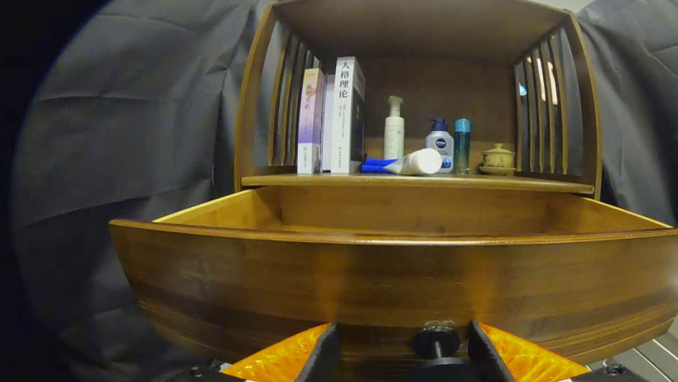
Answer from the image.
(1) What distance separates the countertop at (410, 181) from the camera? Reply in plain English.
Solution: Approximately 33.9 centimeters.
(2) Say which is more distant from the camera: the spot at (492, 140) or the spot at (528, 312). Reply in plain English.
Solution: The spot at (492, 140) is the more distant one.
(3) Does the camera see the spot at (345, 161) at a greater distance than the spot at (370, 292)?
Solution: Yes.
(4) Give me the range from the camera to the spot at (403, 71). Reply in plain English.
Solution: 66.2 centimeters or so.
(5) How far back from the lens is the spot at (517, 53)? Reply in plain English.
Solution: About 49.5 centimeters.
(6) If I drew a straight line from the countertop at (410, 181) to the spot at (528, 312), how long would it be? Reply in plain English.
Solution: Best guess: 24.8 centimeters.
